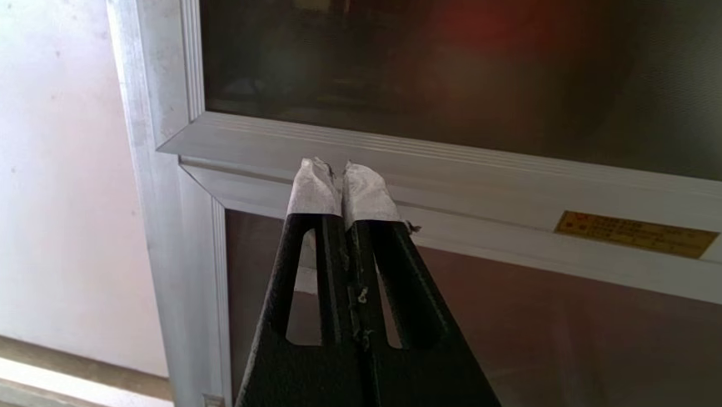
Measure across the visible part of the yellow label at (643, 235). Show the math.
True size ≈ 8.7 cm
Endpoints: (557, 223), (710, 246)
Size in pixels = sqrt((710 - 557)^2 + (246 - 223)^2) = 155 px
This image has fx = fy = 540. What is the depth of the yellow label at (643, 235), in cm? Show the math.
Distance from the camera = focal length * true size / size in pixels = 540 * 8.7 / 155 = 30.3 cm
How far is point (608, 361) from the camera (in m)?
0.397
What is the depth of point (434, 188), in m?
0.333
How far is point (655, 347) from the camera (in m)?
0.375
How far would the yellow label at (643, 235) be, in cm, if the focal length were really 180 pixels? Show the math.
Distance from the camera = focal length * true size / size in pixels = 180 * 8.7 / 155 = 10.1 cm
